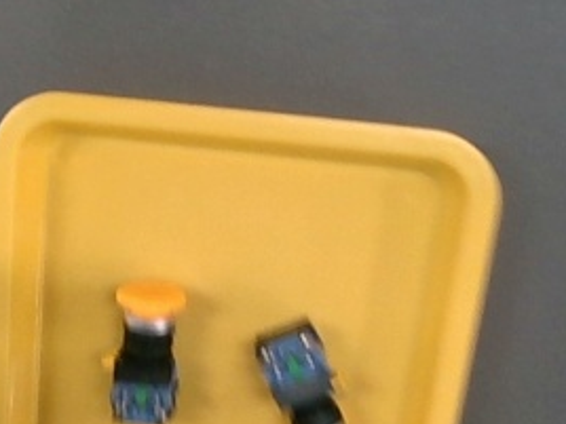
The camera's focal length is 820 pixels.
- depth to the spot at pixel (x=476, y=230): 0.44 metres
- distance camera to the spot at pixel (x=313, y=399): 0.45 metres
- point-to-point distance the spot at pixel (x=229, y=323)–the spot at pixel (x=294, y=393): 0.06 metres
